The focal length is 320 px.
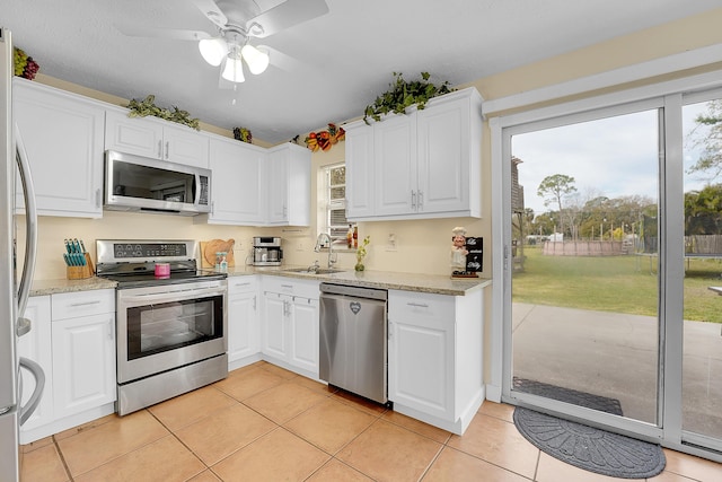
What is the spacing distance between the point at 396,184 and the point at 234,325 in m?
1.98

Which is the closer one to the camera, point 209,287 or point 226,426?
point 226,426

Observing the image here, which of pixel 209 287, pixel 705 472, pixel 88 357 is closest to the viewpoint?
pixel 705 472

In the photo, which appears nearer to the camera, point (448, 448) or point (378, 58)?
point (448, 448)

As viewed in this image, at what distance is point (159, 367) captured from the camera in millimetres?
2439

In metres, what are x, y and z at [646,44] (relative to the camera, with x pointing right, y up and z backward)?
(1.76, 1.21, -1.97)

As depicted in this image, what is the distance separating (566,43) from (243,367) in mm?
3696

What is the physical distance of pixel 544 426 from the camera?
214 centimetres

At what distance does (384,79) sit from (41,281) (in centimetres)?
302

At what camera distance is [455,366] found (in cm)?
201

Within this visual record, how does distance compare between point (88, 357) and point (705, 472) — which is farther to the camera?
point (88, 357)

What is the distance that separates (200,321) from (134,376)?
58cm

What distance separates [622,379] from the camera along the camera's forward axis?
213 cm

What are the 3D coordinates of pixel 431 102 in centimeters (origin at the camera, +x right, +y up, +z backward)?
(54, 107, -246)

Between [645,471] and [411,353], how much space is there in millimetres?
1360

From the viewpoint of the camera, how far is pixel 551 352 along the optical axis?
2.40m

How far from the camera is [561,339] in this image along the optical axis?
93.2 inches

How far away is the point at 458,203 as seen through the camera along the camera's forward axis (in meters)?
2.36

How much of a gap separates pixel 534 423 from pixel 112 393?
2.92 meters

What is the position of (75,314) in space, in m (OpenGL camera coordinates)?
(-1.88, -0.48, -2.10)

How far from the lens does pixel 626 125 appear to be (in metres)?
2.10

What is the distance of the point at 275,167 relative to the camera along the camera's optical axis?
369 centimetres

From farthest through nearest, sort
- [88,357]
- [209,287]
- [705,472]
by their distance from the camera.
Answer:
[209,287], [88,357], [705,472]
